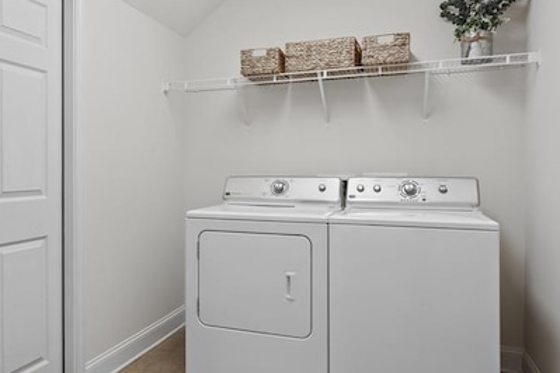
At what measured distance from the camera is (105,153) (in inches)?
89.1

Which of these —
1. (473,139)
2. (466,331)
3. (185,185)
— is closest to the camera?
(466,331)

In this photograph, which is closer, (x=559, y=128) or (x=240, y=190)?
(x=559, y=128)

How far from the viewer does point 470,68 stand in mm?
2485

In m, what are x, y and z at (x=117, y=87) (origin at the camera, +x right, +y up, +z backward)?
(-0.86, 0.52, -2.35)

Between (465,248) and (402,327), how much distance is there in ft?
1.34

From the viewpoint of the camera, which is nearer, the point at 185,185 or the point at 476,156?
the point at 476,156

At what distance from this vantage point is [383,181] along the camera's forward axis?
244 cm

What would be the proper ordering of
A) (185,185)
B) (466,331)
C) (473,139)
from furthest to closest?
(185,185) → (473,139) → (466,331)

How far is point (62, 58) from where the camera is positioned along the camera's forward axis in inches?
80.3

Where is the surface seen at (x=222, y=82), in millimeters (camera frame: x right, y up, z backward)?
(-367, 659, -2871)

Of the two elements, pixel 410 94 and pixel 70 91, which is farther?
pixel 410 94

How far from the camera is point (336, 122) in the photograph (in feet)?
9.23

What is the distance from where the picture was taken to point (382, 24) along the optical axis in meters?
2.73

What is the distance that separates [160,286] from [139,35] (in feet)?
4.91

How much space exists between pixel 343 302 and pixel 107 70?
62.6 inches

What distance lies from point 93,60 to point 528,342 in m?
2.59

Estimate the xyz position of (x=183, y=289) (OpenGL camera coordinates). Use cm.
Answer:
(-66, -69, -309)

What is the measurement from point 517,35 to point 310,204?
1383 mm

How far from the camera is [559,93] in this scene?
6.48 ft

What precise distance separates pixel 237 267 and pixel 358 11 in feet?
5.43

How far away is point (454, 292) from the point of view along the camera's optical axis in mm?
1934

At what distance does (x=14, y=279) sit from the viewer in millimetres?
1817
